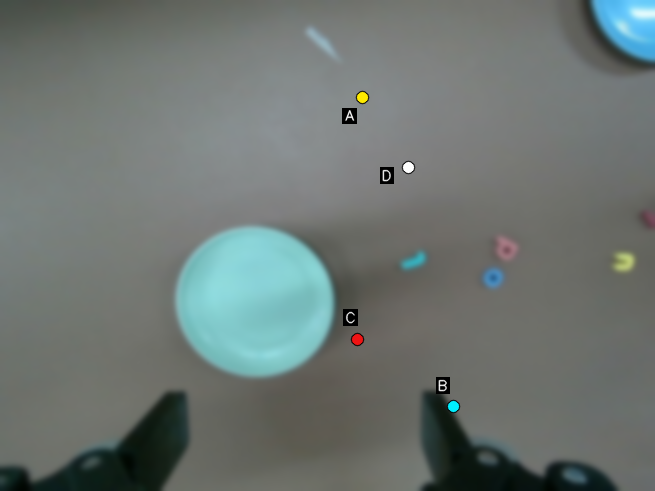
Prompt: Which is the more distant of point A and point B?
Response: point B

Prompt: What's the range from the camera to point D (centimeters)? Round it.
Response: 50

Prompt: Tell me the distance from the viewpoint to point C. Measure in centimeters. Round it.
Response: 54

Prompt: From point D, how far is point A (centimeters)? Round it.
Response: 10

